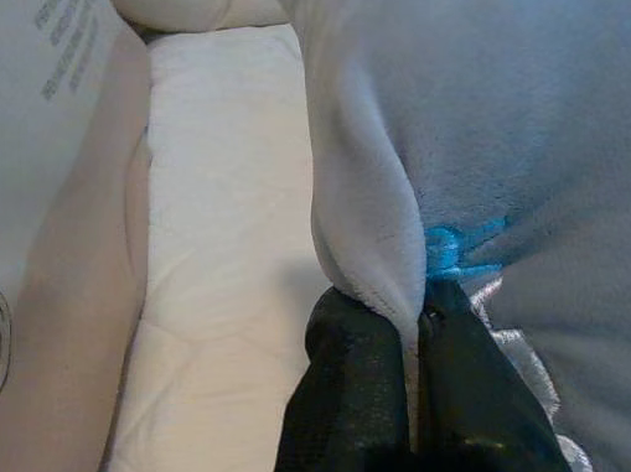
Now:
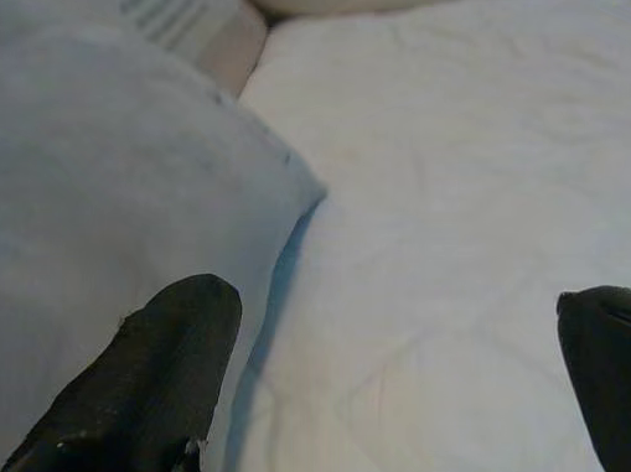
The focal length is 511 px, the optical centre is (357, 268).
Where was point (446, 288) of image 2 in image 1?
hidden
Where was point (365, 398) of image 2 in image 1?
hidden
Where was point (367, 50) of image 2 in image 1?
[265, 63]
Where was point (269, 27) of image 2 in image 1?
[148, 43]
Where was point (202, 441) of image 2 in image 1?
on the gripper
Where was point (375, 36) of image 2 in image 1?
[267, 50]
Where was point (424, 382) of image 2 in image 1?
hidden
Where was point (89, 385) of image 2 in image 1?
on the gripper
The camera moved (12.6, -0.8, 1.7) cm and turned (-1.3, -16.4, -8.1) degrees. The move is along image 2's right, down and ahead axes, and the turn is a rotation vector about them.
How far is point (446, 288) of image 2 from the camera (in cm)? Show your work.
Same point in image 1: hidden, so can't triangulate
Depth by eye ~ 38.1 cm
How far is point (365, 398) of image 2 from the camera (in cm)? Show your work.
Same point in image 1: hidden, so can't triangulate
Depth by eye ~ 31.2 cm
